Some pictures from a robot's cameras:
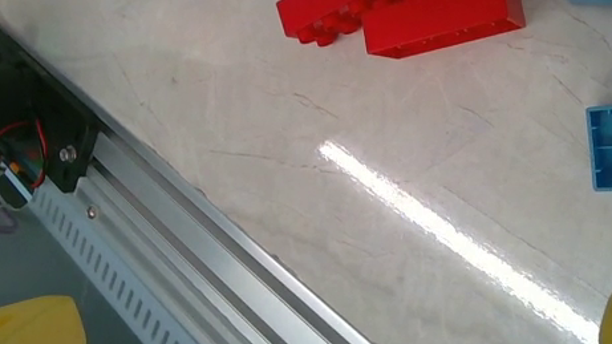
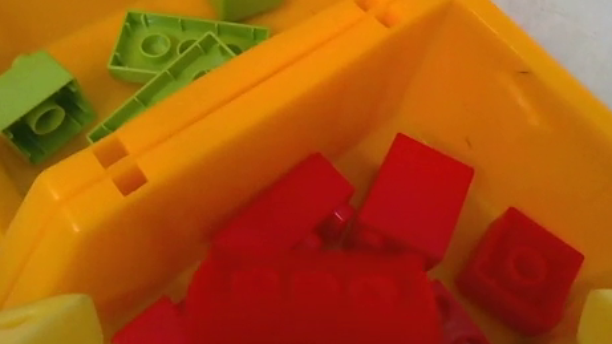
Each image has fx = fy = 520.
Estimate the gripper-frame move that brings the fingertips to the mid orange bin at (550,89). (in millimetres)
right 66, up 11, forward 81
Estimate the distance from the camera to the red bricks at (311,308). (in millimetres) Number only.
158
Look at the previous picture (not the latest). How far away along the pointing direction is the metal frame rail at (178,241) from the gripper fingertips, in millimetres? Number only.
214
